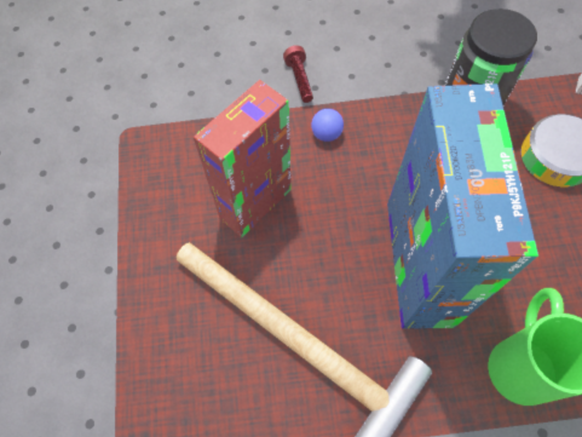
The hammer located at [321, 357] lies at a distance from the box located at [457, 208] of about 22.1cm.
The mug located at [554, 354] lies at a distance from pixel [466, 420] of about 11.2cm.
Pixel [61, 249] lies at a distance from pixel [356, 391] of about 37.6cm.
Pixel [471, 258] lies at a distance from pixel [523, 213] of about 5.3cm.
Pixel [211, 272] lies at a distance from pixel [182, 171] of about 15.6cm.
